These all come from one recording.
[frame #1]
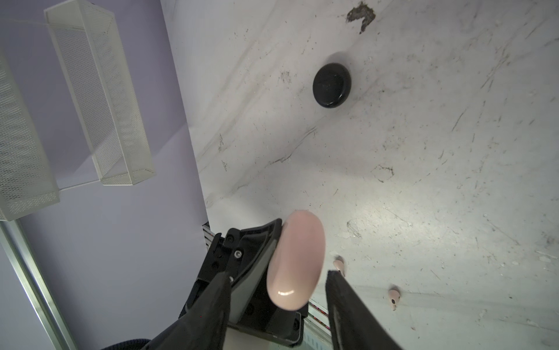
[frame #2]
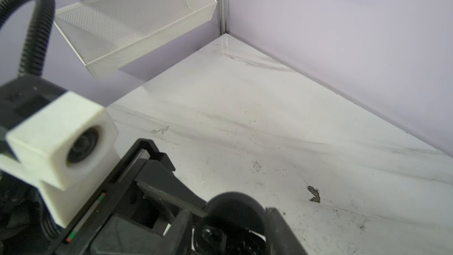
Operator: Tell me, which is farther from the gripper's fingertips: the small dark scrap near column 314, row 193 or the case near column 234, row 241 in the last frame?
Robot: the small dark scrap
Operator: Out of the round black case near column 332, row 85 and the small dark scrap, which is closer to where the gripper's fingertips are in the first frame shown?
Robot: the round black case
